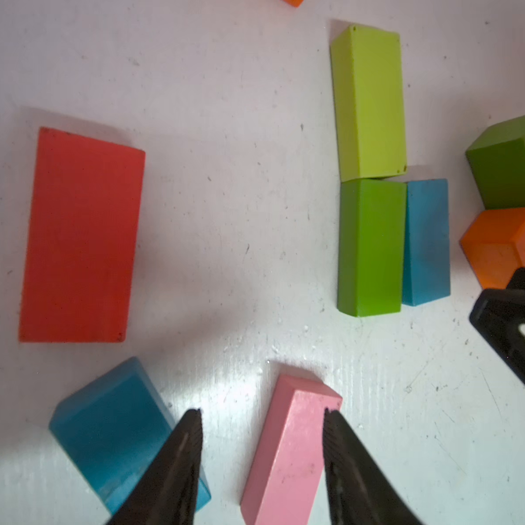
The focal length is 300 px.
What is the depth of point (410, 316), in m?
0.17
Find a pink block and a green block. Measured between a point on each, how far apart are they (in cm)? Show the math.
Pink block: at (280, 491), depth ≈ 12.8 cm
Green block: at (365, 50), depth ≈ 12.9 cm
Difference in the image plane ≈ 18.3 cm
Depth difference = 12.9 - 12.8 = 0.1 cm
Total distance = √(difference in the image plane² + depth difference²) = √(18.3² + 0.1²) = 18.3 cm
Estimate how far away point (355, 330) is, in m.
0.16
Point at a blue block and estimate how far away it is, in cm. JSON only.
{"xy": [113, 423], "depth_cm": 10.0}
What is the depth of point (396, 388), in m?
0.17
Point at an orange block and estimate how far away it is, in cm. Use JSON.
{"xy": [506, 239], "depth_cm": 16.3}
